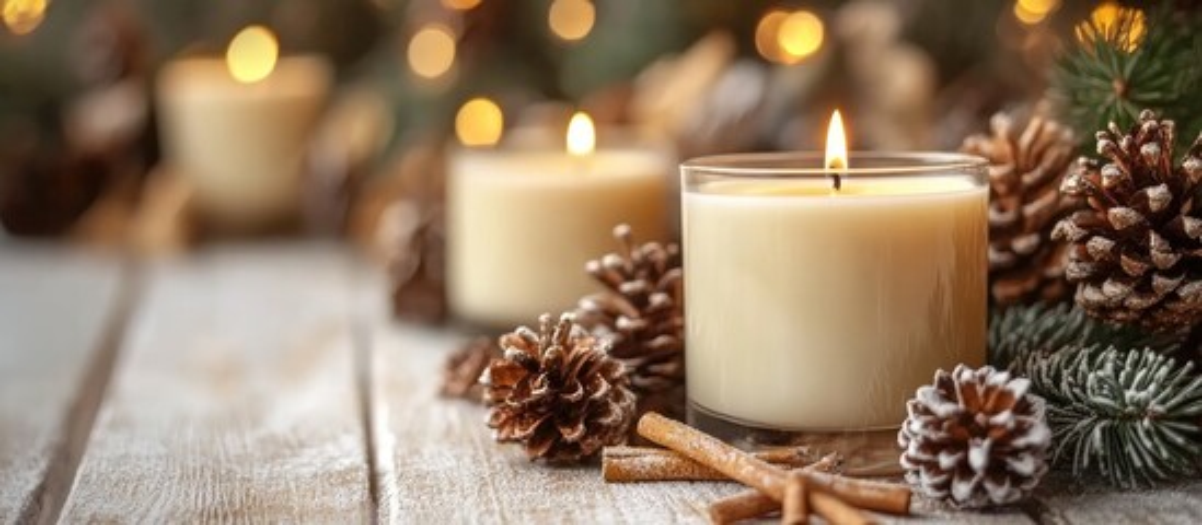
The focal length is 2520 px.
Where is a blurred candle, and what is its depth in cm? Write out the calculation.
Location: (544, 222)
Edges: (447, 278), (664, 154)
Size in the image = sqrt((664 - 447)^2 + (278 - 154)^2) = 250 px
Actual size ≈ 9.4 cm
Depth = focal length * actual size / size in the image = 2520 * 9.4 / 250 = 94.8 cm
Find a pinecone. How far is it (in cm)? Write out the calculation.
Location: (1025, 206)
Edges: (1027, 119), (1030, 300)
Size in the image = sqrt((1030 - 1027)^2 + (300 - 119)^2) = 181 px
Actual size ≈ 5.8 cm
Depth = focal length * actual size / size in the image = 2520 * 5.8 / 181 = 80.8 cm
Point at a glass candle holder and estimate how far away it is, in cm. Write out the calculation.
Location: (828, 289)
Edges: (688, 379), (986, 191)
Size in the image = sqrt((986 - 688)^2 + (379 - 191)^2) = 352 px
Actual size ≈ 10.4 cm
Depth = focal length * actual size / size in the image = 2520 * 10.4 / 352 = 74.5 cm
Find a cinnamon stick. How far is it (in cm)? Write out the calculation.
Location: (679, 464)
Edges: (603, 467), (813, 460)
Size in the image = sqrt((813 - 603)^2 + (467 - 460)^2) = 210 px
Actual size ≈ 6.3 cm
Depth = focal length * actual size / size in the image = 2520 * 6.3 / 210 = 75.6 cm
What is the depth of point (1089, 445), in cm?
73.5
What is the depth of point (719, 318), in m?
0.761
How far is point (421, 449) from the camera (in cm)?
80.2
